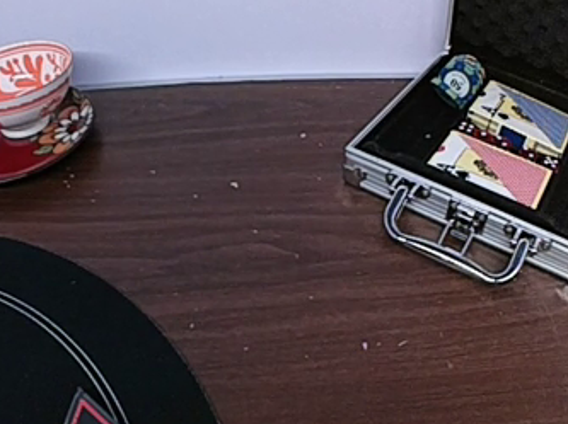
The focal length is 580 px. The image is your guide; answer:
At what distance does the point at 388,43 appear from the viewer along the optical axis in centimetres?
58.7

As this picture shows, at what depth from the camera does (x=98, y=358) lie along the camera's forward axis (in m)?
0.33

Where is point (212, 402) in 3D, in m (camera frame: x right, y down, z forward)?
(-0.039, 0.107, 0.310)

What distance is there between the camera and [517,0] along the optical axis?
0.48 m

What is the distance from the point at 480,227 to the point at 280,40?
0.30m

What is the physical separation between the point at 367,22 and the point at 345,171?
0.21 meters

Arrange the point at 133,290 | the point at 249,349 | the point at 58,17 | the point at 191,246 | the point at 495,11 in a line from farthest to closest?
the point at 58,17, the point at 495,11, the point at 191,246, the point at 133,290, the point at 249,349

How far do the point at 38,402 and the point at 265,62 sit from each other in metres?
0.41

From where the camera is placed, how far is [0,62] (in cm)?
49.9

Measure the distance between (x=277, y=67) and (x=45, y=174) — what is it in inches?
10.53

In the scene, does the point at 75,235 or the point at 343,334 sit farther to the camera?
the point at 75,235

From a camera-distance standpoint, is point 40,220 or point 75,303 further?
point 40,220

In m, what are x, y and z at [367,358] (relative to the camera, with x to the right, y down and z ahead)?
(0.050, 0.087, 0.335)

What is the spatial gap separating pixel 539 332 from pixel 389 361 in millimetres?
105

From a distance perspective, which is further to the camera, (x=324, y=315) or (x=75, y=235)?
(x=75, y=235)

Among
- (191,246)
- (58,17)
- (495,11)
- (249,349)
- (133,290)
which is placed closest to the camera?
(249,349)

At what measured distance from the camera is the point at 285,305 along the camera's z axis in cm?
36.4

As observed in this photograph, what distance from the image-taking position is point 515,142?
1.511 ft

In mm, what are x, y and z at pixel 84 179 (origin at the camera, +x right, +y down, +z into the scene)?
(-163, -26, 455)

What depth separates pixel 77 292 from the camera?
0.36m

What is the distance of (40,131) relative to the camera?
0.49 metres

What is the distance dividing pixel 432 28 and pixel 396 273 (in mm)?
314

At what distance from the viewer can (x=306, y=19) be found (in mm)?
565
